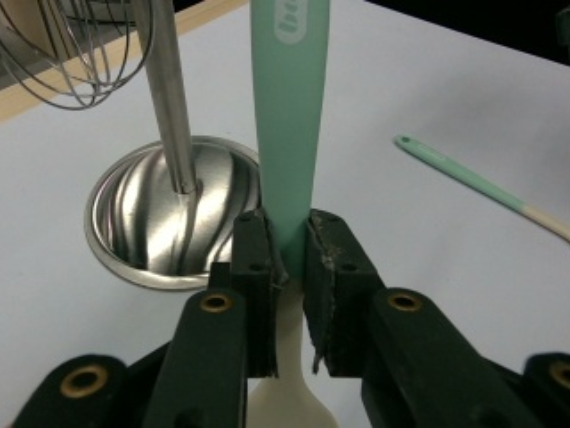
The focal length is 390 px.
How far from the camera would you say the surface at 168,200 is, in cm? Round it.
Depth: 27 centimetres.

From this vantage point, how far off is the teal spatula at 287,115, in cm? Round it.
Depth: 7 centimetres.

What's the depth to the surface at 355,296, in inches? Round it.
I'd estimate 3 inches.

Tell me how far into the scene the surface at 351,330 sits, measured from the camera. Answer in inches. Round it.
3 inches, roughly.

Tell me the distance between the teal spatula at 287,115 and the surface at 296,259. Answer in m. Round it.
The distance is about 0.04 metres.

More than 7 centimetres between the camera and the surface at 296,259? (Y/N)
Y

